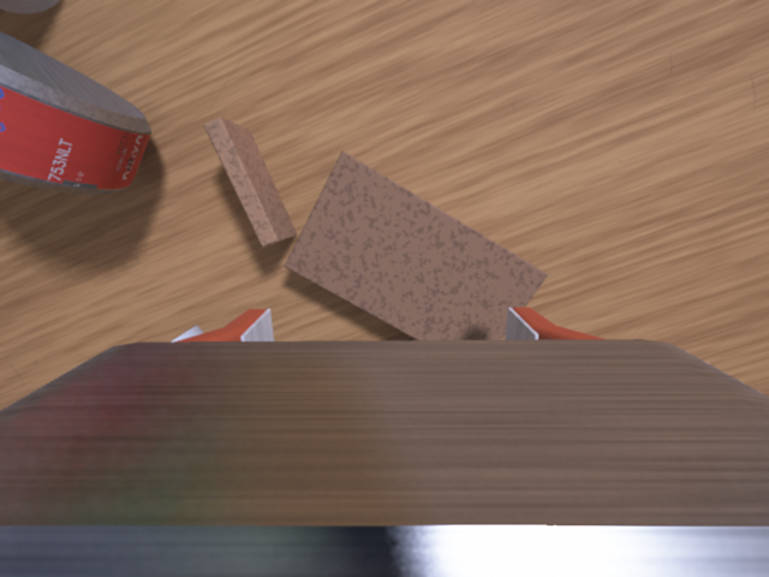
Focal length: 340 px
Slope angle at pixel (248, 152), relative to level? 90 degrees
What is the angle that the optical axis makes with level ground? 75 degrees
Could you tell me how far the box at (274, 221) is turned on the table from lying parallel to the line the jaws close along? 69 degrees
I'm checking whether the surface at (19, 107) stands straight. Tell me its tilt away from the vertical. 40 degrees
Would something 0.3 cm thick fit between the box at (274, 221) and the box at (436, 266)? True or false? True
